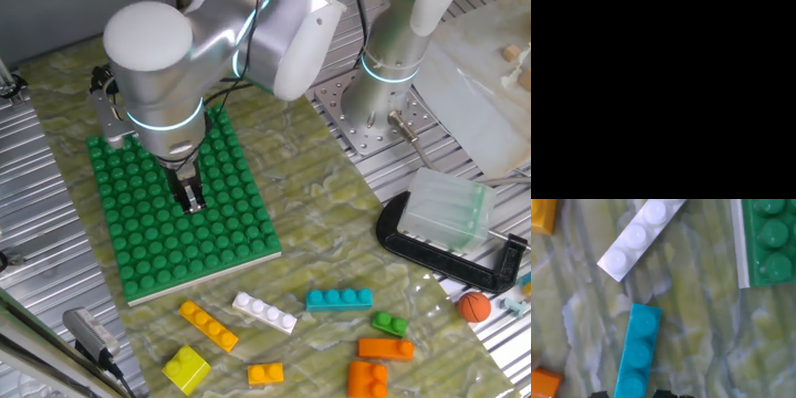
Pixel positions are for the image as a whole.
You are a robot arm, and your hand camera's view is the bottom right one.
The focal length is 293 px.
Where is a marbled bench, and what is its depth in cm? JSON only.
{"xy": [699, 361], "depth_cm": 34.7}
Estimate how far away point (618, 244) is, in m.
0.307
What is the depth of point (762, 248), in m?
0.295
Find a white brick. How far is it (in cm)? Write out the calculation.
Position in the image: (638, 237)
Endpoints: (630, 222), (652, 241)
Span in the image = sqrt((652 - 630)**2 + (241 - 222)**2) = 29 px
True span ~ 3.0 cm
Depth = focal length * true span / span in the image = 293 * 3.0 / 29 = 30.3 cm
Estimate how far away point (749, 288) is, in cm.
34.7
